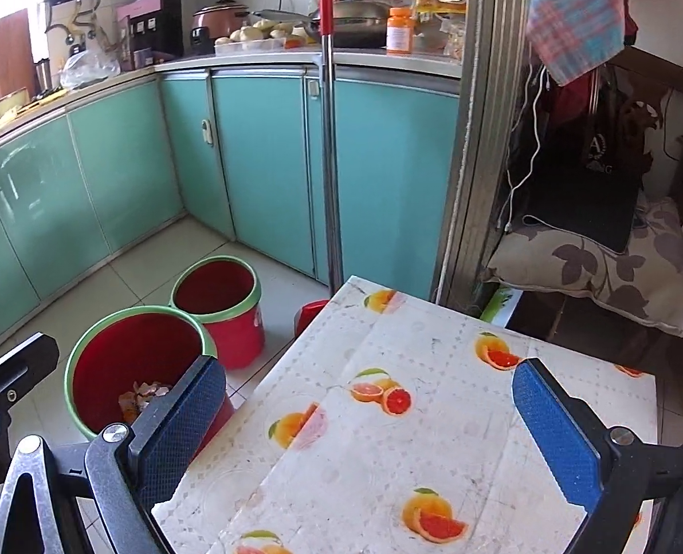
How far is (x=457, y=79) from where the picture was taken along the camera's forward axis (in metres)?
0.57

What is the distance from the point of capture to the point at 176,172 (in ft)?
4.81

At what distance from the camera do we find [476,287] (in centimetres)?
55.6

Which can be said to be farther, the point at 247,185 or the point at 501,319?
the point at 247,185

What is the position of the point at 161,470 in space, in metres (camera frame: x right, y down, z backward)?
(-0.046, 0.049, -0.071)

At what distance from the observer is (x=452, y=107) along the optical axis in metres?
0.61

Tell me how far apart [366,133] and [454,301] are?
17.47 inches

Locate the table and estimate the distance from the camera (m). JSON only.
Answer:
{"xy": [375, 450], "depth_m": 0.365}

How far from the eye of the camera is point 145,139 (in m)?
1.26

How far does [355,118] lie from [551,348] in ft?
2.09

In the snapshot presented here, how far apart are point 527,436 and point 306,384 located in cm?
28.6

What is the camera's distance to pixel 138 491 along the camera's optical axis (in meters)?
0.06

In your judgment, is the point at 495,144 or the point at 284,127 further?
the point at 284,127

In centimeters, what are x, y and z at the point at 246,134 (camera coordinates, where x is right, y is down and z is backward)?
(-30.8, -44.7, -102.7)

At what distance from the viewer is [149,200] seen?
4.660 feet

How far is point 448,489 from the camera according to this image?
32.1cm

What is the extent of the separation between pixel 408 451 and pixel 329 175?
548 mm
